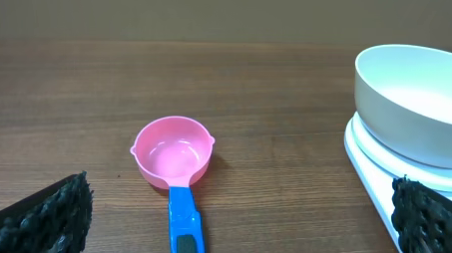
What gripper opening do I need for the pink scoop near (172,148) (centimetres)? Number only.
7.5
